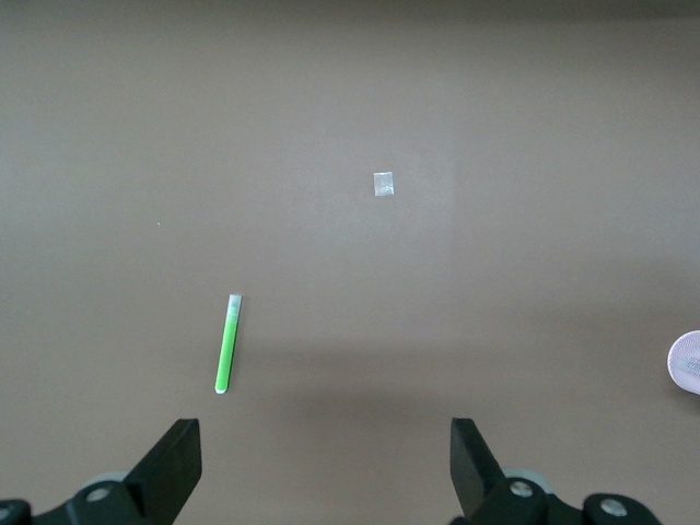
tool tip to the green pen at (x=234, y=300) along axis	39 cm
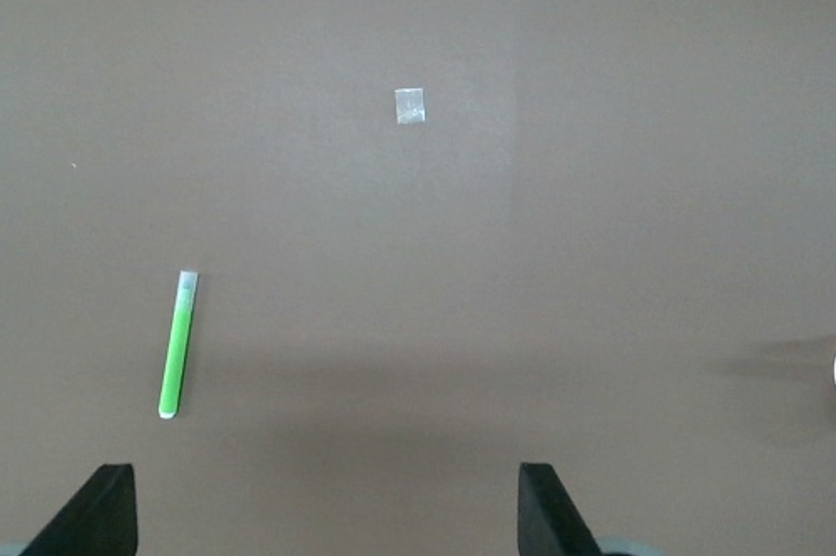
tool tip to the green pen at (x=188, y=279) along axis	41 cm
